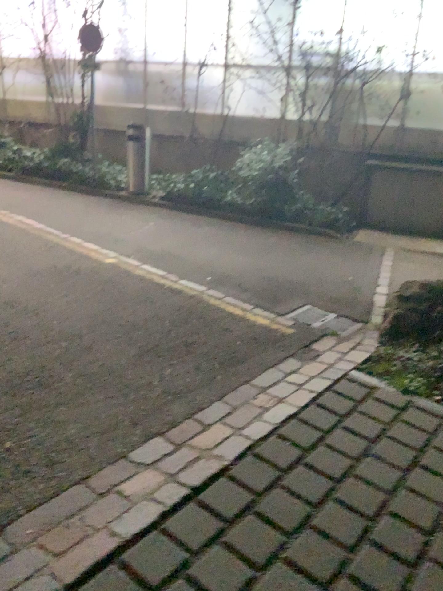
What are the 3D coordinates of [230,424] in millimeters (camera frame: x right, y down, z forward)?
(51, 682, 2482)

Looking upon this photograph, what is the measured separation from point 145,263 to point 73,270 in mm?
682

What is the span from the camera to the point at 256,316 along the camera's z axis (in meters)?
3.86

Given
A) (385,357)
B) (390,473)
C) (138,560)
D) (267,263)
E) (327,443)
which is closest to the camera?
(138,560)

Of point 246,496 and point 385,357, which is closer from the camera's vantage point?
point 246,496

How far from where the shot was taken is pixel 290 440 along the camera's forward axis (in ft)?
7.77

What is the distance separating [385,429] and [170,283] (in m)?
2.35

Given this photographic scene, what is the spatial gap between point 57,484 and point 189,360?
1.25 metres

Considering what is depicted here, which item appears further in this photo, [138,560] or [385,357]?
[385,357]

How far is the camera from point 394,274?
4.94m

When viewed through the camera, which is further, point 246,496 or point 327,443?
point 327,443

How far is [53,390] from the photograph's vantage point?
264cm

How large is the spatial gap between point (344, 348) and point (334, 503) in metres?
1.58

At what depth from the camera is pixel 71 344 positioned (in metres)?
3.13

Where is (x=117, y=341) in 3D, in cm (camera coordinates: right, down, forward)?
(-67, 34, 323)

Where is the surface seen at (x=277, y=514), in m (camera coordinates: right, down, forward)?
(0.22, 0.87, 1.90)

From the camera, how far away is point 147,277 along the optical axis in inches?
176

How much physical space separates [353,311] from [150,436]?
94.6 inches

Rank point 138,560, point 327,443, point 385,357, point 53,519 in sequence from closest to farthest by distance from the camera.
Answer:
1. point 138,560
2. point 53,519
3. point 327,443
4. point 385,357

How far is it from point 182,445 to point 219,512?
456 mm

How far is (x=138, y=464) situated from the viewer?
2133mm

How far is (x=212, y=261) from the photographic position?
4.92 m

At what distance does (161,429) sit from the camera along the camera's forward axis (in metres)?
2.41
